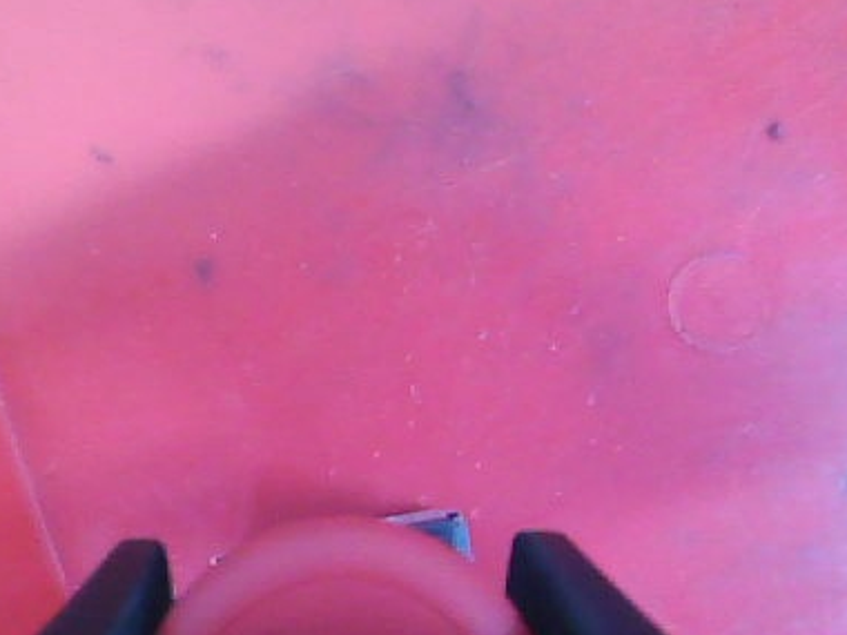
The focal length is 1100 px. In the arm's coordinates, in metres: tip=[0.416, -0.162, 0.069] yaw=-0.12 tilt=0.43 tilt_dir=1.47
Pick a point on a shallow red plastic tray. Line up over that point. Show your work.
Shallow red plastic tray: pixel (197, 197)
Where the gripper would land: (350, 612)
Error right in the image ≈ -0.026 m
Error up in the image ≈ 0.057 m
Image right, in the arm's axes = (cos(yaw), sin(yaw)) = (cos(-0.12), sin(-0.12)) = (0.993, -0.120)
Image up, in the arm's axes = (-sin(yaw), cos(yaw)) = (0.120, 0.993)
Move = error right · image right + error up · image up = -0.026 · (0.993, -0.120) + 0.057 · (0.120, 0.993) = (-0.019, 0.060) m
Goal = tip + move = (0.416, -0.162) + (-0.019, 0.060) = (0.397, -0.102) m
Distance to move = √((-0.019)² + 0.060²) = 0.063 m
Lined up already (within 0.02 m)? 0.063 ≥ 0.02, so no
